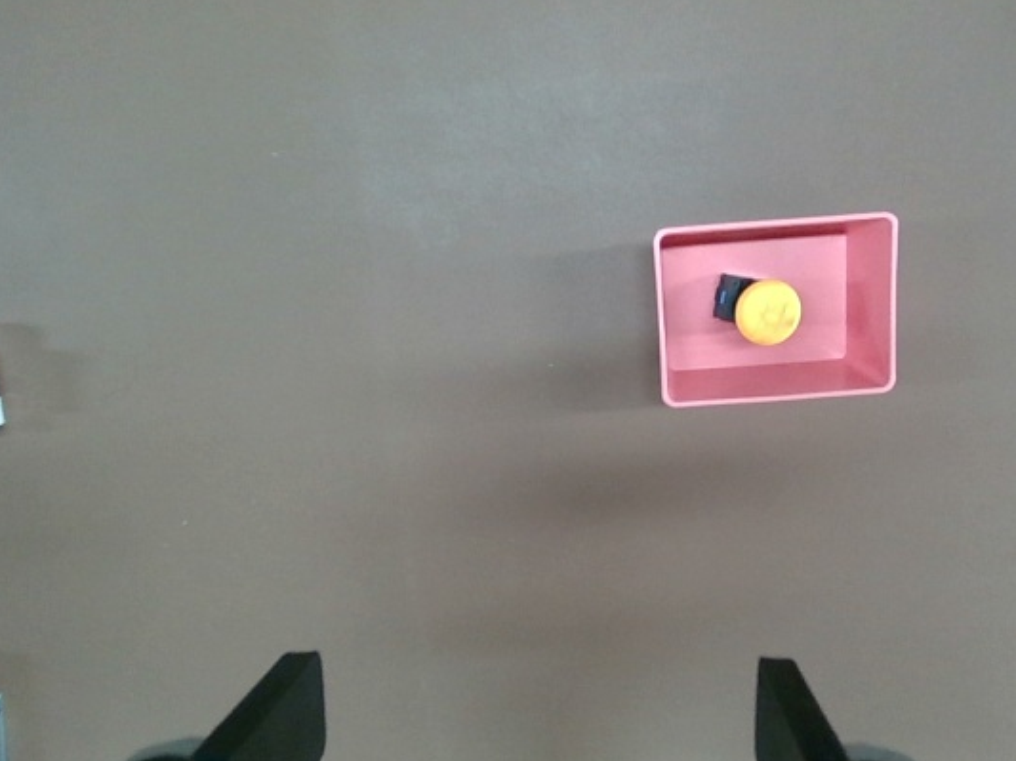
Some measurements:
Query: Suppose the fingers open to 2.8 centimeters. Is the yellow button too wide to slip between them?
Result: Yes
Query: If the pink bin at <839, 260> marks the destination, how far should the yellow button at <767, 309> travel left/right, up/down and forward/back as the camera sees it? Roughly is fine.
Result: Right 7 centimeters, then up 4 centimeters, then forward 7 centimeters
